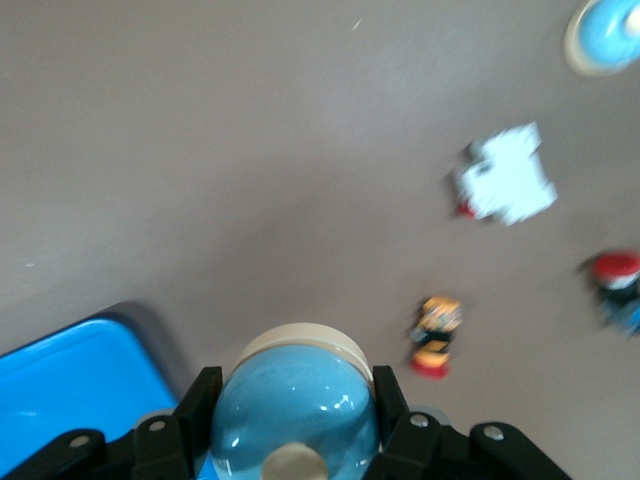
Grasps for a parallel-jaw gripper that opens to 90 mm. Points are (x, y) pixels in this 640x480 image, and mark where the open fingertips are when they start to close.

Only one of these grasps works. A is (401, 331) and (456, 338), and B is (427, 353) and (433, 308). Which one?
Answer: A

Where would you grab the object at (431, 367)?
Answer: [[396, 324], [461, 341]]

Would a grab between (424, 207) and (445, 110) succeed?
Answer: No

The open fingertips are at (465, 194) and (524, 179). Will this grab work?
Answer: No

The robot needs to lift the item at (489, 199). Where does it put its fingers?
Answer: [[488, 128], [501, 221]]

